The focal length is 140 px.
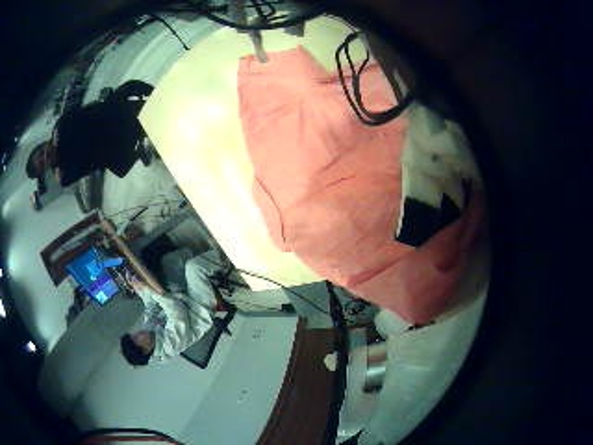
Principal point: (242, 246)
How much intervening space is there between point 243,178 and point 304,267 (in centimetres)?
28.8

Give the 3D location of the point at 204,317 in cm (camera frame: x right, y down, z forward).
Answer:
(-30.7, 58.6, 104.3)

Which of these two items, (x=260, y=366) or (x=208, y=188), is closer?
(x=208, y=188)

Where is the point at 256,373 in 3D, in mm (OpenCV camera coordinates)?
(161, 1407, 1187)

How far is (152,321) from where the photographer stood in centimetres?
95.2

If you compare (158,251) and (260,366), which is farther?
(158,251)

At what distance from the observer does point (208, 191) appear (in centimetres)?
35.9

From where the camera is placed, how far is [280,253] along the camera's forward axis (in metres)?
0.376

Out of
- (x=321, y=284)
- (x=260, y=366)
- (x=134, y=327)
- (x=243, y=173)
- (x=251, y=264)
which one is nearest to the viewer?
(x=243, y=173)

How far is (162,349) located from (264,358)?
1.134 m

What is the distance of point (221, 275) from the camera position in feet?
5.213

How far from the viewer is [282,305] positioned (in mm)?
1677

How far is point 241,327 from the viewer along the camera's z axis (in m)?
1.889

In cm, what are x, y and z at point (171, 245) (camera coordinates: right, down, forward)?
(-99.8, -1.8, 182.8)

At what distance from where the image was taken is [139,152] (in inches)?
35.51

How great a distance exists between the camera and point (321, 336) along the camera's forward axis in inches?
49.44

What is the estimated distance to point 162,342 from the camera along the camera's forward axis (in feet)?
2.645

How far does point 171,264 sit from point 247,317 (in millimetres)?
1452

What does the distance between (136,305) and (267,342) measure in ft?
6.087

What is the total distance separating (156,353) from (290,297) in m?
1.031

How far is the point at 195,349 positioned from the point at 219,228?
1297 mm

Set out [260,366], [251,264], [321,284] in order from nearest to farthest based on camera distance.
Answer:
[251,264] < [321,284] < [260,366]

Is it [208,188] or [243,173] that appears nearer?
[243,173]
